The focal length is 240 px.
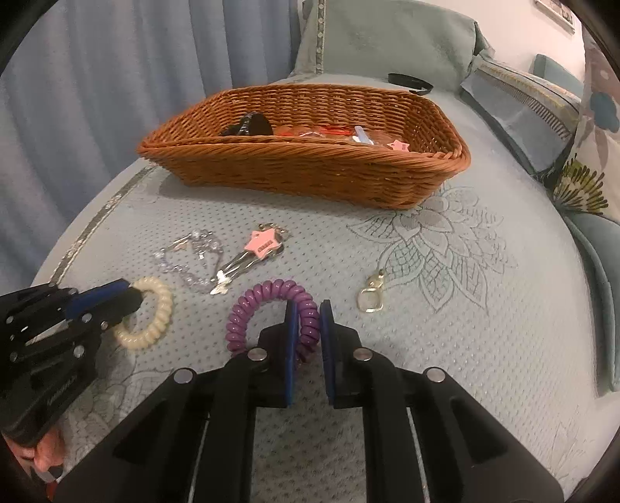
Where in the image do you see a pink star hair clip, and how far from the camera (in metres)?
[260,246], 0.151 metres

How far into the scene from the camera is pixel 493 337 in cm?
11.0

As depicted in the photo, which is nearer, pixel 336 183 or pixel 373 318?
pixel 373 318

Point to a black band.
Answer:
[411, 82]

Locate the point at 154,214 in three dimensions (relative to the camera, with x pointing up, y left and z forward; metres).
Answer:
(0.036, 0.154, 0.199)

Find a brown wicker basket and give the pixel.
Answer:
[310, 166]

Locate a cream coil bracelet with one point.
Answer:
(159,315)

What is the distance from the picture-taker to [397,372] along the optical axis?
0.067 meters

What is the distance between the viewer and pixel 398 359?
11.0 cm

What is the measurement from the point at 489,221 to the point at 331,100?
228 millimetres

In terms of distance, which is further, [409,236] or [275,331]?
[409,236]

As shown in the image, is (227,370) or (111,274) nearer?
(227,370)

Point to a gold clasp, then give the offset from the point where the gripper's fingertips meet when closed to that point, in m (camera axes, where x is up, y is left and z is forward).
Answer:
[371, 296], offset (0.010, -0.035, 0.006)

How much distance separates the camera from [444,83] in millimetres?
685

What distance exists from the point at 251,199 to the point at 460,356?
0.195 meters

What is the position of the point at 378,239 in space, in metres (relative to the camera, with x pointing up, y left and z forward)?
(0.008, -0.048, 0.163)

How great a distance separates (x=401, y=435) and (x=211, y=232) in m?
0.177

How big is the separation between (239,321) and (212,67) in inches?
29.52

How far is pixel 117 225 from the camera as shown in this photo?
19.6cm

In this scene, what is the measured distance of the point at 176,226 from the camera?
18.4 cm

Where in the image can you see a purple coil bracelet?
[256,306]

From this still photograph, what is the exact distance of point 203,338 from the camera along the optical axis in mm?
122

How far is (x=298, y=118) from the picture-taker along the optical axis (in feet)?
0.901
